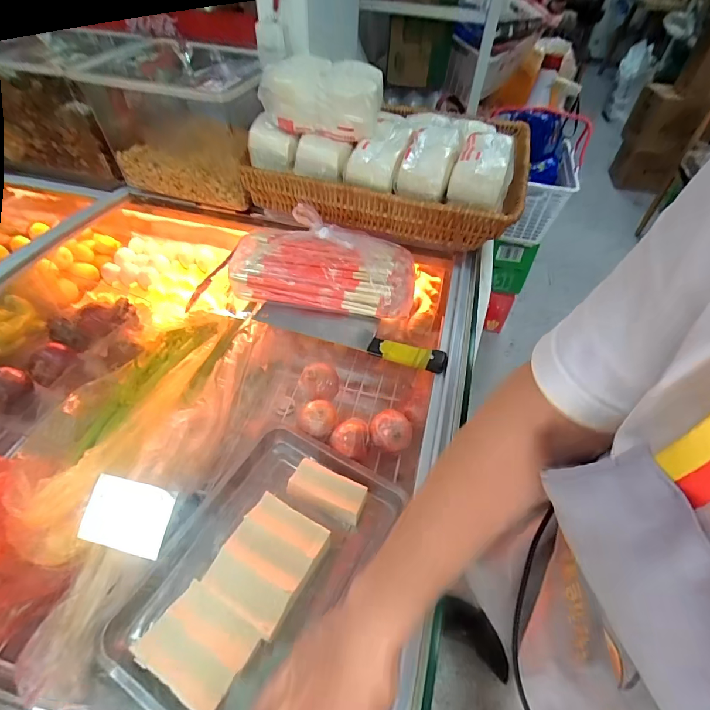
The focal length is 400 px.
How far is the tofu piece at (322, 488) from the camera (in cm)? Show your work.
Opposite edges: (292, 473), (362, 509)
Actual size ≈ 12.5 cm
Size in the image = √((362 - 292)² + (509 - 473)²) = 79 px
Distance from the camera = focal length × actual size / size in the image = 400 × 12.5 / 79 = 63.3 cm
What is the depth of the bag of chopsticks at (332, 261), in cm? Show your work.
Opposite edges: (231, 254), (415, 280)
Actual size ≈ 27.6 cm
Size in the image = √((415 - 231)² + (280 - 254)²) = 186 px
Distance from the camera = focal length × actual size / size in the image = 400 × 27.6 / 186 = 59.4 cm
